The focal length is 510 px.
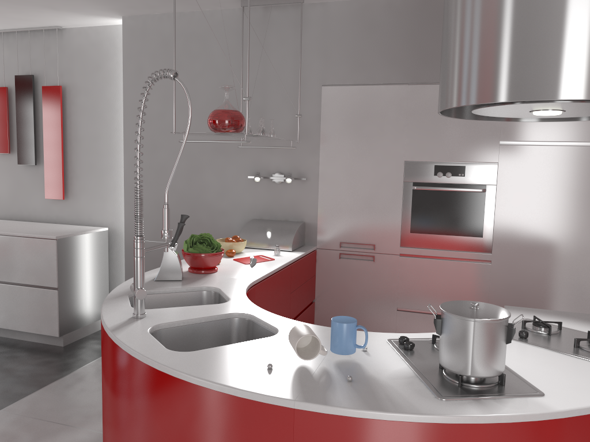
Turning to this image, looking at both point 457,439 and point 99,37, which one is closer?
point 457,439

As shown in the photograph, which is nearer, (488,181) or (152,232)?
(488,181)

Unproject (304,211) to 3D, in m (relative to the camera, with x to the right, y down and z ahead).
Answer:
(0.07, -0.07, 3.74)

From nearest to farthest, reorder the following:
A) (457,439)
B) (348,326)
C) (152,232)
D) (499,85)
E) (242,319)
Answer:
(457,439)
(499,85)
(348,326)
(242,319)
(152,232)

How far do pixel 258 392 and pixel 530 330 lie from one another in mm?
1110

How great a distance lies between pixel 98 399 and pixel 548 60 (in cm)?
303

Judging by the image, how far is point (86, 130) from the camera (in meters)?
4.50

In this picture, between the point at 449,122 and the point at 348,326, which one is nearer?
the point at 348,326

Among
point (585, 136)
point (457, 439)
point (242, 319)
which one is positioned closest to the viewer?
point (457, 439)

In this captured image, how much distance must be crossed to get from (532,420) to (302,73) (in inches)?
114

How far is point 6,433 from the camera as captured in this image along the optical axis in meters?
2.73

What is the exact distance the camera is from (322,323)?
149 inches

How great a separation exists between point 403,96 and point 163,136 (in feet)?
6.14

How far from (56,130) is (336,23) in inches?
104

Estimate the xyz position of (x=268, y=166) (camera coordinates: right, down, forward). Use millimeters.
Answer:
(-199, -409, 3795)

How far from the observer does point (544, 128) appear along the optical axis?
322 cm

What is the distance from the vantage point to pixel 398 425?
1.24 m

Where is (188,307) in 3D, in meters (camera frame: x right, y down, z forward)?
(-0.43, 0.35, 2.09)

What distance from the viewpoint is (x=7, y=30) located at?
15.0ft

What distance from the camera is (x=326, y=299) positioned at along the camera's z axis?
376cm

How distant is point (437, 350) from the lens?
65.4 inches

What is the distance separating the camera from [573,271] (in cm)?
325

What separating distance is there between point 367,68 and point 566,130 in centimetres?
132
